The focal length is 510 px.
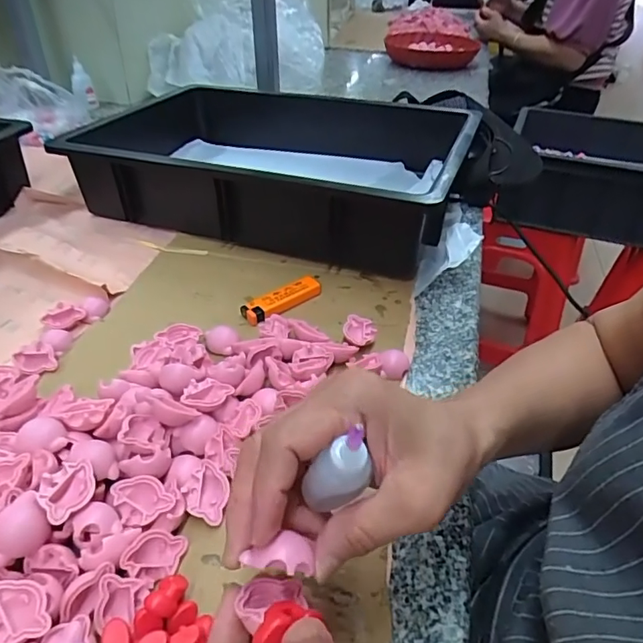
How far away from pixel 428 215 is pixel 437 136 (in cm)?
28.4

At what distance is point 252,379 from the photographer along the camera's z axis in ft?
1.27

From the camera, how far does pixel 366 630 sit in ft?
0.89

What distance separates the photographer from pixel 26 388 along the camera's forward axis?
357 mm

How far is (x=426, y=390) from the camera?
1.365 feet

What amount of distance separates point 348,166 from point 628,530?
2.119 feet

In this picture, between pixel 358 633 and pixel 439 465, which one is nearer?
pixel 439 465

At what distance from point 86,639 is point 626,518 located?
0.26m

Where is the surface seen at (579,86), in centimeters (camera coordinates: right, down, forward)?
(85.4, -77.7, 167.1)

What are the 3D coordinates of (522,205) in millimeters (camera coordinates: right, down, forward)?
(462, -266, 1159)

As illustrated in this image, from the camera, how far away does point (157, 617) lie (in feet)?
0.83

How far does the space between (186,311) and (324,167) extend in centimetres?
40.8

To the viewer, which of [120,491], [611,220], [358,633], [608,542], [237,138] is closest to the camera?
[608,542]

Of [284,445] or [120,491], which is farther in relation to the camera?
[120,491]

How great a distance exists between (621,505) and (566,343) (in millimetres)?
162

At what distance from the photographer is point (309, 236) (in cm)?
52.0

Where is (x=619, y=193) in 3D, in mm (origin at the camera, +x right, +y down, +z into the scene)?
(641, -275, 1088)

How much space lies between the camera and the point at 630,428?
24.4cm

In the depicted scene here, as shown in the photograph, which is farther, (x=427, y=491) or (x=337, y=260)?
(x=337, y=260)

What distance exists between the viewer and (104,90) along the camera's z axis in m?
1.12

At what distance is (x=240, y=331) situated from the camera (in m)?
0.46

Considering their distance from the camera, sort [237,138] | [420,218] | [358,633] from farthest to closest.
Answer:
[237,138] > [420,218] > [358,633]

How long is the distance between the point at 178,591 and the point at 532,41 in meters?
1.96
